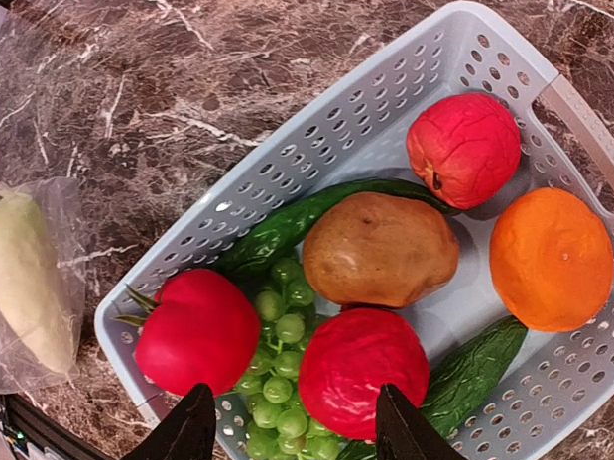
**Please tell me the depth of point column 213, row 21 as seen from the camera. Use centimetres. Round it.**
27 cm

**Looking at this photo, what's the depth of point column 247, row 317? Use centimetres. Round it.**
18 cm

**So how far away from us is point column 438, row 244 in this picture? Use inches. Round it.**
7 in

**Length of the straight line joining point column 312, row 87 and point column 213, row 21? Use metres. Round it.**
0.13 m

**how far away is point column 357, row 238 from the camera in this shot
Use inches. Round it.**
7 in

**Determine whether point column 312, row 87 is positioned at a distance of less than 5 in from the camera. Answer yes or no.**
no

